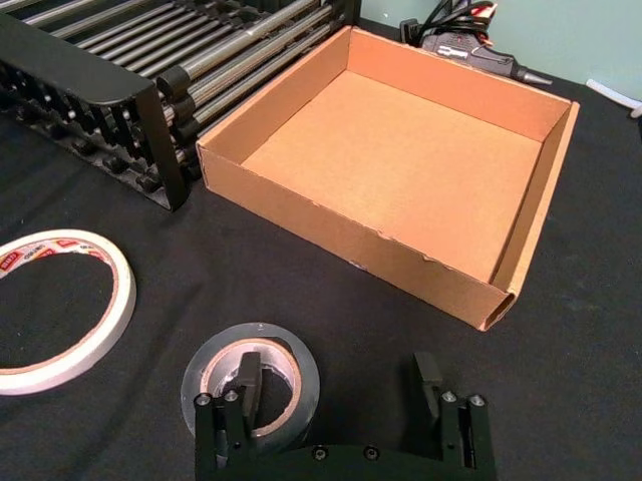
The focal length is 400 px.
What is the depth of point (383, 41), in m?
0.34
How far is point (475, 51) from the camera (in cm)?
35.8
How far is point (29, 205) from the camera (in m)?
0.26
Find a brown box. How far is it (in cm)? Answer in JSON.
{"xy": [413, 162], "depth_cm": 30.0}
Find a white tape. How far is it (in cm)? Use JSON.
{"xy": [41, 376], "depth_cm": 18.3}
